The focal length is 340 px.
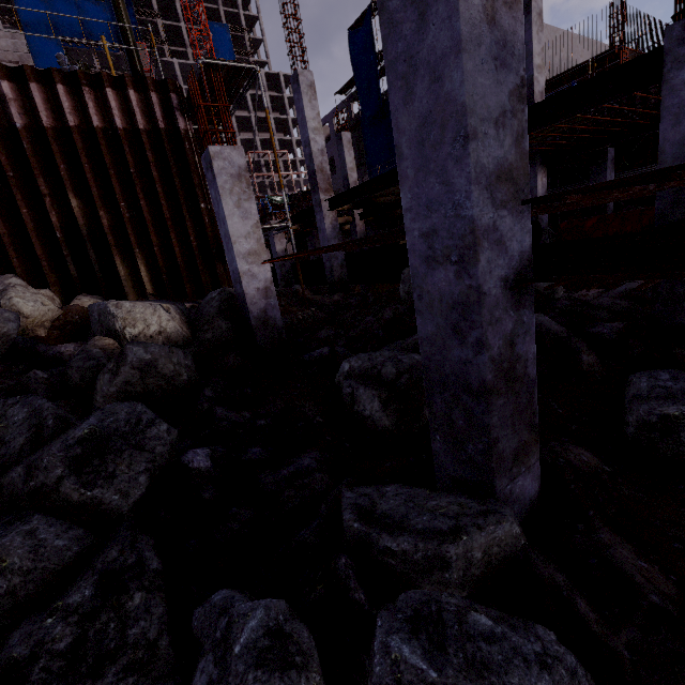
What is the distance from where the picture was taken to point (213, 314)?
7031 mm

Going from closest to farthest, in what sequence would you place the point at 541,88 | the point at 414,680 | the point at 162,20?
the point at 414,680, the point at 541,88, the point at 162,20

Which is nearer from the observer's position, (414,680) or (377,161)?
(414,680)

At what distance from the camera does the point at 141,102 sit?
9062mm

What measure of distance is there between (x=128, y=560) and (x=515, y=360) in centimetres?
305

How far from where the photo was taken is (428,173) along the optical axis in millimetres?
2244

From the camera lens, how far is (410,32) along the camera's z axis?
207 centimetres

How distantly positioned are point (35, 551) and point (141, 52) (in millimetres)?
76615

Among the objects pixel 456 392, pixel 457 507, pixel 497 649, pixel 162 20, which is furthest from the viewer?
pixel 162 20

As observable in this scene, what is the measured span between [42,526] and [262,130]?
8538 cm

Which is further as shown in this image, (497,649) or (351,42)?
(351,42)

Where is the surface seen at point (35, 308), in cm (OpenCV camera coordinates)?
(-593, -65, 662)

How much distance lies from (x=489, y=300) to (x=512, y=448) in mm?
1188

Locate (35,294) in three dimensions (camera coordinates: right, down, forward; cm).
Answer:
(-614, -95, 686)

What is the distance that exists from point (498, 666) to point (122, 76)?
12.5 meters

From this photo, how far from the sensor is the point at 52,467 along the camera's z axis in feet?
8.77

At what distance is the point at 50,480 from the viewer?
8.69 feet

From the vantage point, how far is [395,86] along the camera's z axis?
227cm

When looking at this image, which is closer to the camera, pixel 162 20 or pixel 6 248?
pixel 6 248

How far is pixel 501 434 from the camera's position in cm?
249

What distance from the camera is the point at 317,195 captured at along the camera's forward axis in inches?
492

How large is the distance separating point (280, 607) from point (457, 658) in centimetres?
83

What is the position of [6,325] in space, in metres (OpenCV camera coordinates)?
(-5.11, -0.25, 5.21)
